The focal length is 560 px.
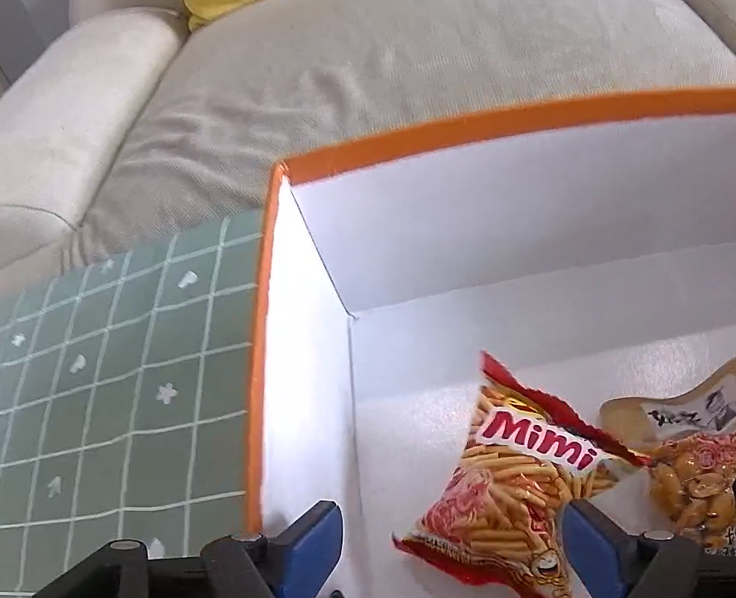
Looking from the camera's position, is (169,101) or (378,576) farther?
(169,101)

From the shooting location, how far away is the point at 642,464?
20.1 centimetres

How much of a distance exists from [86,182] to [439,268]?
1.559ft

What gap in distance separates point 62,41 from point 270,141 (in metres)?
0.661

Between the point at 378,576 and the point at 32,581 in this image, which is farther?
the point at 32,581

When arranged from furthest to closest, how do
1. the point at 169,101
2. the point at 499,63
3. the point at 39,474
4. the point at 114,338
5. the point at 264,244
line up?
the point at 169,101
the point at 499,63
the point at 114,338
the point at 39,474
the point at 264,244

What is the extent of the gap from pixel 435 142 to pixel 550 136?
0.175ft

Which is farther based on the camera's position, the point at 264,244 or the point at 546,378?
the point at 546,378

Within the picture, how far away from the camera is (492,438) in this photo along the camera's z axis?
196 millimetres

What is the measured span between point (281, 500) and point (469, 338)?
0.529 feet

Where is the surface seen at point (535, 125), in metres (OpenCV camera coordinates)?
(0.073, -0.080, 0.236)

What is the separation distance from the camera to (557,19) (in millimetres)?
503

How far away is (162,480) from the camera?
286mm

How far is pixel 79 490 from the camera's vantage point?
299mm

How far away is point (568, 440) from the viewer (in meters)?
0.187

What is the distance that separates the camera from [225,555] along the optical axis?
0.090 meters

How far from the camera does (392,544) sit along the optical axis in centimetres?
23.0

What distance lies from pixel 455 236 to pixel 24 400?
0.338 m

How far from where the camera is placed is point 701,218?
0.897 ft

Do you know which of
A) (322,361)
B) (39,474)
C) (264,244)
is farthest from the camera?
(39,474)

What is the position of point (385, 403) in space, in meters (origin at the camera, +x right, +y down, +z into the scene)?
(0.009, 0.052, 0.277)

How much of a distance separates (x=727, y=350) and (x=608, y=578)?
0.206m

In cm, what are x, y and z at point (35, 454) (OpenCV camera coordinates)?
(-23.8, 9.7, 33.0)
